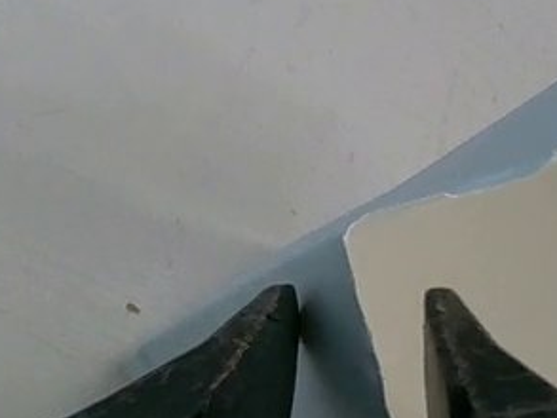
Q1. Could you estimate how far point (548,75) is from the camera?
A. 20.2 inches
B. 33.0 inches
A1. A

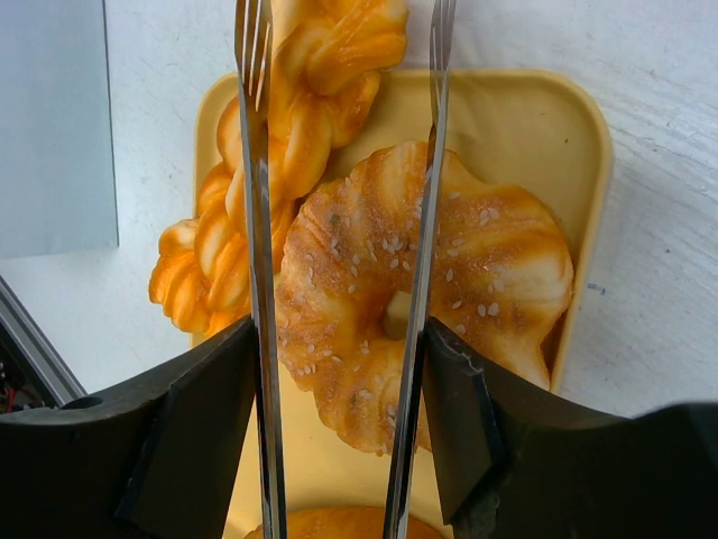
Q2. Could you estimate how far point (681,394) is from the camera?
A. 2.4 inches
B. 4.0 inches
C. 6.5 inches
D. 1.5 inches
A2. C

